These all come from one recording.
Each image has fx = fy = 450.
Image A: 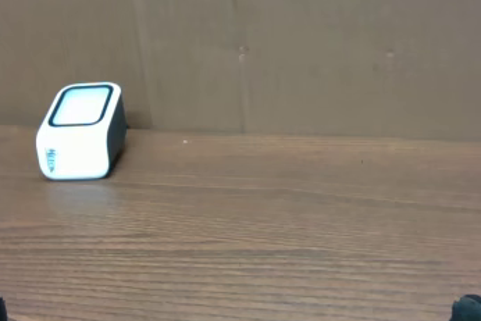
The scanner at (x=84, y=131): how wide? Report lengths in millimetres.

approximately 107 mm

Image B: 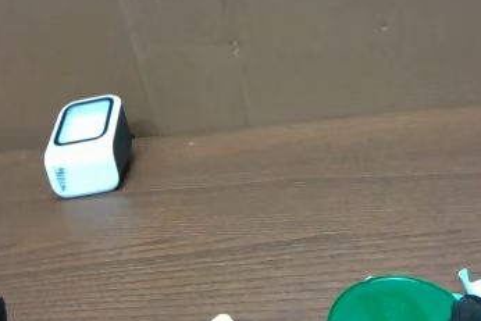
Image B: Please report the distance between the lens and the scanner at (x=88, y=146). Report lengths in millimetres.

approximately 546 mm

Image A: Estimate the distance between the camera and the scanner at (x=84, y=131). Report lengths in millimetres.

approximately 541 mm

